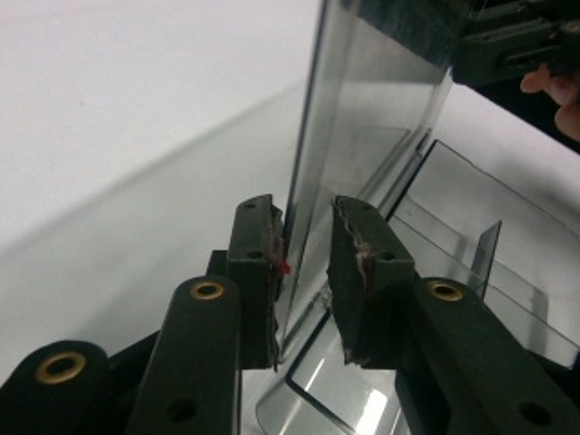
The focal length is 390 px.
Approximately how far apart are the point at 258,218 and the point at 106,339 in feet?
0.30

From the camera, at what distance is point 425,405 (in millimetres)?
67

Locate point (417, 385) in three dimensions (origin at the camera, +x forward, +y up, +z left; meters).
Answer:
(0.070, -0.029, -0.022)

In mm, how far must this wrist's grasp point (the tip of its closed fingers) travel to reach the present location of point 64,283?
101

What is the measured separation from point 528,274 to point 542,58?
129 millimetres

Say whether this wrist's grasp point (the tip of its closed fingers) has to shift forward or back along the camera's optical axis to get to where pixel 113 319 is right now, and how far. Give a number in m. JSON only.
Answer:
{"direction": "forward", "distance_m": 0.035}

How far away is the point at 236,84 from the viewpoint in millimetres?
284

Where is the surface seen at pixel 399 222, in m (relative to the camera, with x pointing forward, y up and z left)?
(0.245, -0.003, -0.066)

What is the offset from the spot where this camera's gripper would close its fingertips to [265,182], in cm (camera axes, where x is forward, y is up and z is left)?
(11.5, 2.8, 1.7)

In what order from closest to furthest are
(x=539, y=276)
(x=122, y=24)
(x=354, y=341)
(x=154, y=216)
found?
(x=354, y=341) < (x=154, y=216) < (x=539, y=276) < (x=122, y=24)

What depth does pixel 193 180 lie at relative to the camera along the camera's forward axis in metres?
0.21

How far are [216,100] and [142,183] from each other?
0.311ft

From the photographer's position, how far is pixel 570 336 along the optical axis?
0.735 feet

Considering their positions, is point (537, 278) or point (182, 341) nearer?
point (182, 341)

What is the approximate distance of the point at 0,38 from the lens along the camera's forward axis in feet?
0.74

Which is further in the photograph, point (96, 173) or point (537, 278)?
point (537, 278)

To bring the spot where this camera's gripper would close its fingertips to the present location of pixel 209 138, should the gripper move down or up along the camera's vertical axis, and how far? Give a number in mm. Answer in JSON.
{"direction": "up", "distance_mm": 55}

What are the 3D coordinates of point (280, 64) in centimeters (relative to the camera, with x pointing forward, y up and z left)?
(32.5, 12.7, 0.9)

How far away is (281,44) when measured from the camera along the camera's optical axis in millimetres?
349

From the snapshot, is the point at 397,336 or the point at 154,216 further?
the point at 154,216

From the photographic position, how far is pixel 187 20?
31.7cm

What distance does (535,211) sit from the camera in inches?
9.41

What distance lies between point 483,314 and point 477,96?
0.43 m

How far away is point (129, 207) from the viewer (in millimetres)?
184

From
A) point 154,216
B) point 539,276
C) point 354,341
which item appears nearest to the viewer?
point 354,341

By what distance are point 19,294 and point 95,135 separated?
3.81 inches

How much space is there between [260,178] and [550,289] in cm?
19.1
